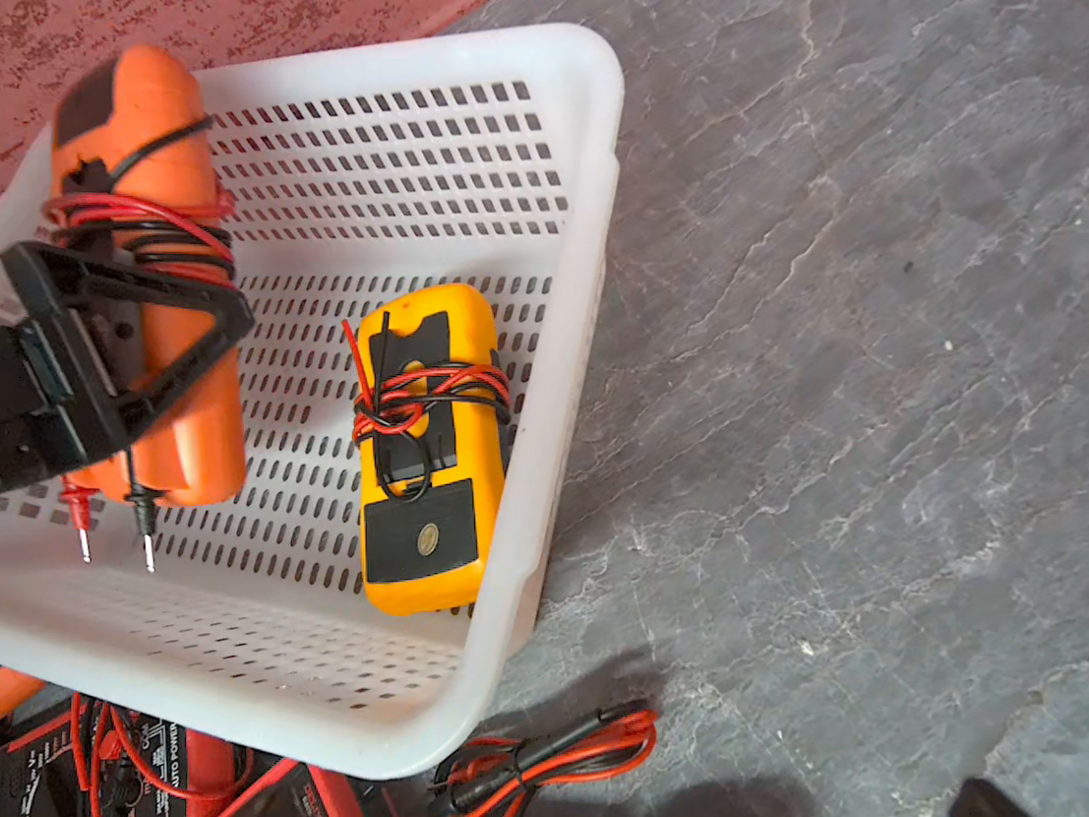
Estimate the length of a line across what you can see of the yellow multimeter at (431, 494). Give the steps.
Physical span: about 13.7 cm
Opposite edges: (431, 287), (431, 610)
Span in pixels = 610 - 287 = 323 px
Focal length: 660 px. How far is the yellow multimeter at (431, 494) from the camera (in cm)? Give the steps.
Depth = focal length * physical span / span in pixels = 660 * 13.7 / 323 = 28.0 cm
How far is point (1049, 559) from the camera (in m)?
0.249
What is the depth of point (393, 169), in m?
0.327
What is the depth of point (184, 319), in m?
0.253
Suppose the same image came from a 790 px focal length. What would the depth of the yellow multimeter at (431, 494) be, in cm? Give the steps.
Depth = focal length * physical span / span in pixels = 790 * 13.7 / 323 = 33.5 cm
